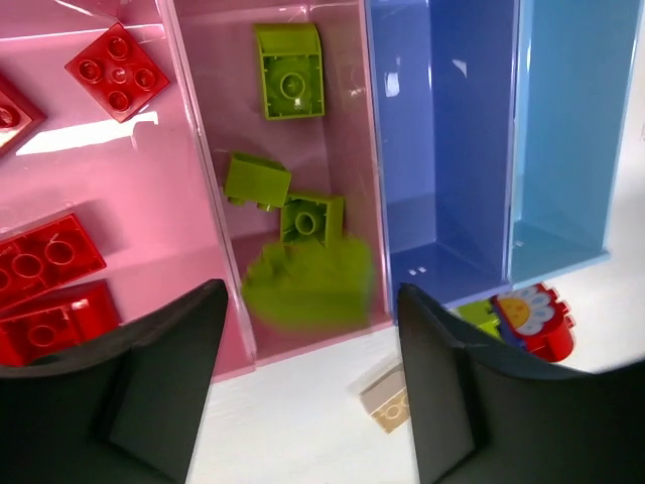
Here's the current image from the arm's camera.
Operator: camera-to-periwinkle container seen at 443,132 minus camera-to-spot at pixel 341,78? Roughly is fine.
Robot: around 58 millimeters
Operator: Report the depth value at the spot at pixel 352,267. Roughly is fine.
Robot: around 211 millimeters
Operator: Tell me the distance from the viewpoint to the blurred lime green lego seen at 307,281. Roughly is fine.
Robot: around 206 millimeters
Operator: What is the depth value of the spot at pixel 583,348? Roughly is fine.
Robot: around 385 millimeters
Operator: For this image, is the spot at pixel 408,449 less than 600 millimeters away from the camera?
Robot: yes
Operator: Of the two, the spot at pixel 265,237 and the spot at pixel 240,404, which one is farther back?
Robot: the spot at pixel 240,404
